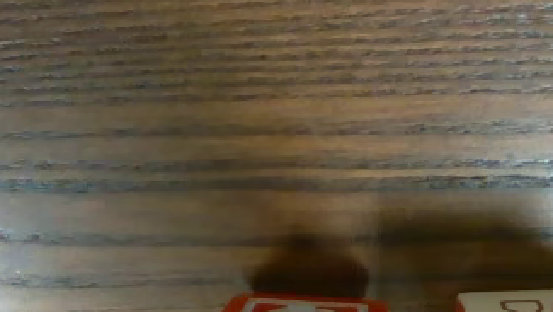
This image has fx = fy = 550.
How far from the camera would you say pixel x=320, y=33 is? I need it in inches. 4 in from the camera.
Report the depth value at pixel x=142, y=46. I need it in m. Around 0.10 m.
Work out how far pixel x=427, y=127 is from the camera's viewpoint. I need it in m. Maybe 0.10 m.
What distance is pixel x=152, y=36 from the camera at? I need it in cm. Roughly 10 cm.
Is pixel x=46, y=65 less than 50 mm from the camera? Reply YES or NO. NO.
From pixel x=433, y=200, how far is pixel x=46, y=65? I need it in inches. About 3 in, straight-line.
